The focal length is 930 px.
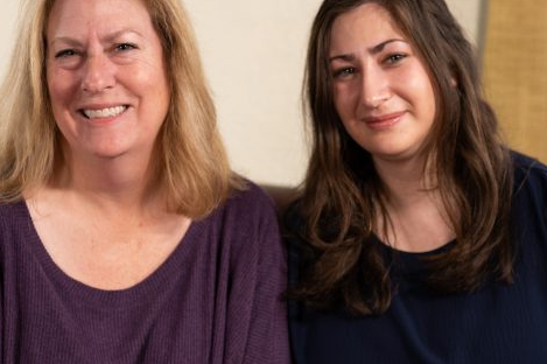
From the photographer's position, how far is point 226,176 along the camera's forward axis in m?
1.77

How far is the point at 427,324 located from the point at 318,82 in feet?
1.56

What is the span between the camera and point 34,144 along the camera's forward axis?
1.67m

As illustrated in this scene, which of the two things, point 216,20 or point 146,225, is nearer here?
point 146,225

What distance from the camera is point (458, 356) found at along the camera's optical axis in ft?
5.17

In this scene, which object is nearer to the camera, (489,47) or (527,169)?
(527,169)

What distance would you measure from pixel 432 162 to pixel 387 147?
0.13 metres

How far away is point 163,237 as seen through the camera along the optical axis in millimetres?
1706

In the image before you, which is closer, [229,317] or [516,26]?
[229,317]

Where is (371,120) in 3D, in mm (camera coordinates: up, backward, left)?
(106, -1606, -169)

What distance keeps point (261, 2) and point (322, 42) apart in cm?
73

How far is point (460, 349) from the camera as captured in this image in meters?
1.58

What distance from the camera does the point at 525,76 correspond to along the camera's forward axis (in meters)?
2.34

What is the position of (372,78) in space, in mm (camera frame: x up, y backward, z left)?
(176, -1585, -169)

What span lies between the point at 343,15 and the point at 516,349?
641 mm

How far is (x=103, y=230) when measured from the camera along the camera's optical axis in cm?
169

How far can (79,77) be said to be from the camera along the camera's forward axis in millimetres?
1589

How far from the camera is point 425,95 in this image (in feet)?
5.26

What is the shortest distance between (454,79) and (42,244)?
790 millimetres

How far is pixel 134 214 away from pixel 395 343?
20.8 inches

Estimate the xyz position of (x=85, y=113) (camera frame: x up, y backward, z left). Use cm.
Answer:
(12, -161, 33)
